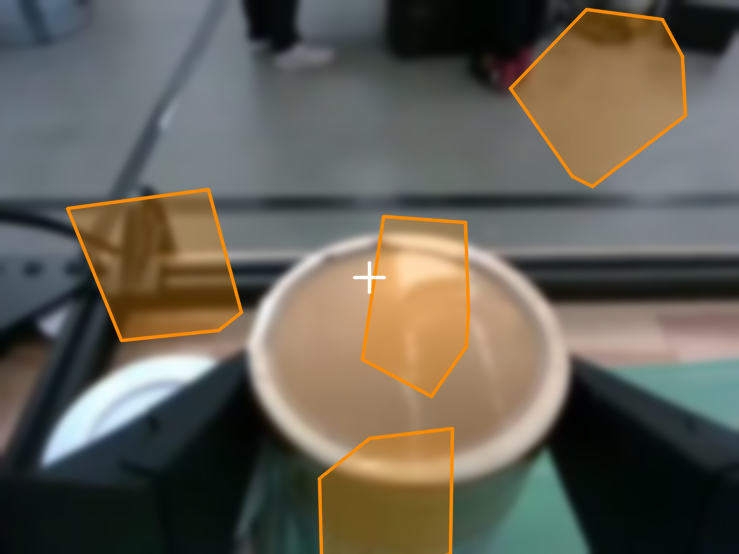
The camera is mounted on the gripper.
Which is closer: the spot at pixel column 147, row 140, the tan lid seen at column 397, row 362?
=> The tan lid seen at column 397, row 362.
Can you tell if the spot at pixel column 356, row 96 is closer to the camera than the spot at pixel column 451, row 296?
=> No.
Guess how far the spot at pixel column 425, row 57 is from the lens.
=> 229.6 centimetres.
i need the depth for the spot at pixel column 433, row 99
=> 206.0 centimetres.
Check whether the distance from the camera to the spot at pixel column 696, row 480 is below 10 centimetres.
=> Yes.
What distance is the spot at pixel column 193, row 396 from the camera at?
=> 7.8 centimetres.
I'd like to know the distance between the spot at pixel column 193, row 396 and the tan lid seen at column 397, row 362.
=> 3.5 centimetres.
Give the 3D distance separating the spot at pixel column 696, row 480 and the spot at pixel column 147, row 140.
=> 203.1 centimetres.
